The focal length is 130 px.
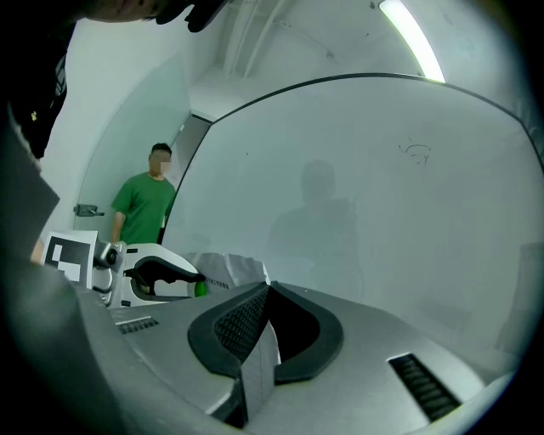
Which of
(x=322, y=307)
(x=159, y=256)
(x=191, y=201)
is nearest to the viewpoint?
(x=322, y=307)

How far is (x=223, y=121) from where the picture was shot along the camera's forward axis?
1.465 ft

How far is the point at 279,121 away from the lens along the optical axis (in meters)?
0.257

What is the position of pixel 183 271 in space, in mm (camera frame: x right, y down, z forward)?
(-117, 73, 141)

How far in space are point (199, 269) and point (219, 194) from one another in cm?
18.3

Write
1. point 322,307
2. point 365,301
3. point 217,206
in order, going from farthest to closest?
point 217,206 > point 365,301 > point 322,307

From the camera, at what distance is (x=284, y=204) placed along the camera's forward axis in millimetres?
190

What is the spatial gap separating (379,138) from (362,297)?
0.209 metres

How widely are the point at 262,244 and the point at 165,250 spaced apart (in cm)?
14.0

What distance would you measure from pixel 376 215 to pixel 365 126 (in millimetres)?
146

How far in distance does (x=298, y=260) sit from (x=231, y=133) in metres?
0.416

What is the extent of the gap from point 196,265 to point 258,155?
232 millimetres

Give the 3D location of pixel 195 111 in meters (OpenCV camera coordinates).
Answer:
(-0.937, -1.275, 1.175)

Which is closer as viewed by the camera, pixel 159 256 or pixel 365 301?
pixel 365 301

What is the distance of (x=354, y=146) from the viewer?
0.155 m

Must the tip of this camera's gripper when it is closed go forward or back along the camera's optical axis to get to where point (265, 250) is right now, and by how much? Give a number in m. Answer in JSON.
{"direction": "forward", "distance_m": 0.074}

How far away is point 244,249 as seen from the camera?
0.203 m

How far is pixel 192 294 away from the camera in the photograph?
154 millimetres

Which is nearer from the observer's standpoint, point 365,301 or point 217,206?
point 365,301

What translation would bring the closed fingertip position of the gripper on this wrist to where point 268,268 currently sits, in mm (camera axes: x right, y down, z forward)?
(1, 20, 65)

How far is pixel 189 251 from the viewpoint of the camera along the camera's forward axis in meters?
0.303

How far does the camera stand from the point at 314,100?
0.222 meters

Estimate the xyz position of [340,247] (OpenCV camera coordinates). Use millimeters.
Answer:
(77, 36, 135)

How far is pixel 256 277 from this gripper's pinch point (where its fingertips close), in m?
0.016

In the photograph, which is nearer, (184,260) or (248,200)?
(184,260)

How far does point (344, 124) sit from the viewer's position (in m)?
0.171

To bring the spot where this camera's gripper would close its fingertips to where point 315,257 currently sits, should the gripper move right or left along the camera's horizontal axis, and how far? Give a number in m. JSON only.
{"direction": "right", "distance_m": 0.058}
